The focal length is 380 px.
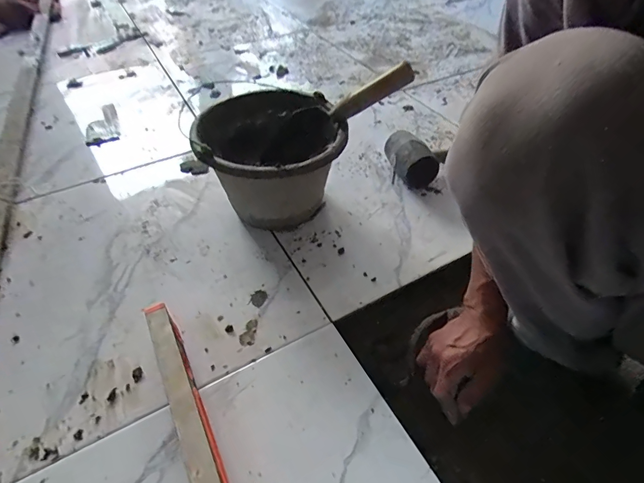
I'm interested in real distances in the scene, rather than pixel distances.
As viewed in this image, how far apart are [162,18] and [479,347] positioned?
1582 millimetres

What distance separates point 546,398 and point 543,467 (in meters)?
0.075

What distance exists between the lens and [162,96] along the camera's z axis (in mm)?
970

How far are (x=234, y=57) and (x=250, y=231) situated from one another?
758 millimetres

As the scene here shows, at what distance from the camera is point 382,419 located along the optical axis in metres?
0.432

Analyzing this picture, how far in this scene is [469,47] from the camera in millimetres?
1195

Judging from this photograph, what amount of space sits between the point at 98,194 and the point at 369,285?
0.542 m

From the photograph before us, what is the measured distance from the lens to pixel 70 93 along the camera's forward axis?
1007 mm

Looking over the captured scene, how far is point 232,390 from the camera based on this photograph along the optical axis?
461mm

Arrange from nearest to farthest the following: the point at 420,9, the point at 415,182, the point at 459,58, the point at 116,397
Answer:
the point at 116,397, the point at 415,182, the point at 459,58, the point at 420,9

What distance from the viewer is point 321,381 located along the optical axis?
46.8cm

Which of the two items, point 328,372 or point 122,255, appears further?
point 122,255

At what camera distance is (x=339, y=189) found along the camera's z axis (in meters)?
0.707

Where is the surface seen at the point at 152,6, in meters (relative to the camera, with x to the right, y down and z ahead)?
(-0.660, -0.919, 1.494)

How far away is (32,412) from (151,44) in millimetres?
1142

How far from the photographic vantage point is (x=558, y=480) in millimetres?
424

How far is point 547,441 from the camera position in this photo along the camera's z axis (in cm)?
44.2

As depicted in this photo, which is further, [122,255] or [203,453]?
[122,255]

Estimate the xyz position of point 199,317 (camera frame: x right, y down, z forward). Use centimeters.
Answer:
(-17.1, 10.5, 53.3)

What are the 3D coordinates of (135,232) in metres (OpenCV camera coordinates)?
(-0.318, -0.015, 0.651)

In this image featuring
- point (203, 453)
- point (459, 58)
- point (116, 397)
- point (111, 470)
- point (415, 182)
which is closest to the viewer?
point (203, 453)

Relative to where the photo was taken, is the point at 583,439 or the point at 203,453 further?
the point at 583,439

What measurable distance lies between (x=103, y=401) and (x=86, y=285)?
0.195 metres
